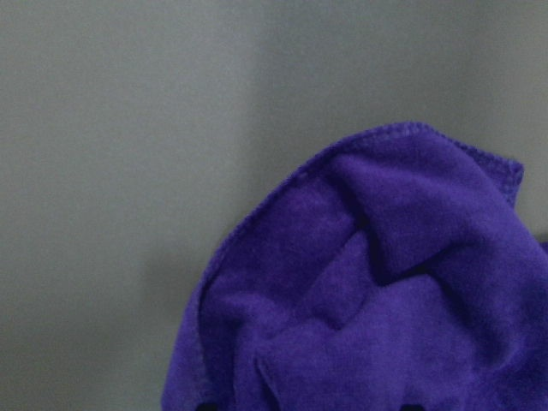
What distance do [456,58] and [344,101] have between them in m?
0.05

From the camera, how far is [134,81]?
158 mm

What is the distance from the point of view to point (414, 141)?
0.15m

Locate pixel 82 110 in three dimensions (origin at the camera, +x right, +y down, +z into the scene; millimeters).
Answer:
(-76, -37, 157)

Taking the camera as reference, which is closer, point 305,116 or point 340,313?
point 340,313

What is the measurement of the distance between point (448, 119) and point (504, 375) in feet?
0.34

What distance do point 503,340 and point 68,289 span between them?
167 millimetres

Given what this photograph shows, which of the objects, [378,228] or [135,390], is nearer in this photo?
[378,228]

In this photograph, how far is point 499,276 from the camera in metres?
0.14

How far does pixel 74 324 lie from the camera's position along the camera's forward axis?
0.16m

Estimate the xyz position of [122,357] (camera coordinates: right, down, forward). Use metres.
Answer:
(-0.064, 0.064, 0.165)

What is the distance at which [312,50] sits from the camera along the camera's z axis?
6.41 inches

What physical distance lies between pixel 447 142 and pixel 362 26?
6.0cm

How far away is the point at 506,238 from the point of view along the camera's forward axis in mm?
140

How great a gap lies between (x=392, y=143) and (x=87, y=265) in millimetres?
130

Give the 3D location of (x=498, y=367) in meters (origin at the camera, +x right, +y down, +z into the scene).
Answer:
(0.082, 0.060, 0.145)

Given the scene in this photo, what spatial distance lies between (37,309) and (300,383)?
11.1cm

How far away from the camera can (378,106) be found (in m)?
0.17

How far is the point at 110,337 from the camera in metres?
0.16

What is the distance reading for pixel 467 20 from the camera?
167mm
